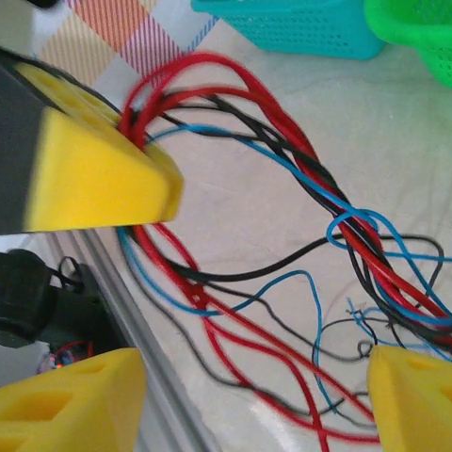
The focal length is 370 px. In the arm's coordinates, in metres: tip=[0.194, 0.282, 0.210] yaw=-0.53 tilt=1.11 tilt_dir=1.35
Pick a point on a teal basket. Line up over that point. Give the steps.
Teal basket: at (316, 27)
Going straight down, the gripper lands at: (414, 421)
Offset right in the image ≈ 0.002 m
Offset up in the image ≈ 0.339 m
Image right, in the arm's axes = (cos(yaw), sin(yaw)) = (cos(-0.53), sin(-0.53)) = (0.863, -0.506)
Image up, in the arm's axes = (-sin(yaw), cos(yaw)) = (0.506, 0.863)
Move = offset right × image right + offset up × image up = 0.002 × (0.863, -0.506) + 0.339 × (0.506, 0.863) = (0.173, 0.292) m
Target = tip + move = (0.194, 0.282) + (0.173, 0.292) = (0.367, 0.574) m
Length of the move = √(0.173² + 0.292²) = 0.339 m
Lined up before the move (within 0.02 m)? 0.339 ≥ 0.02, so no
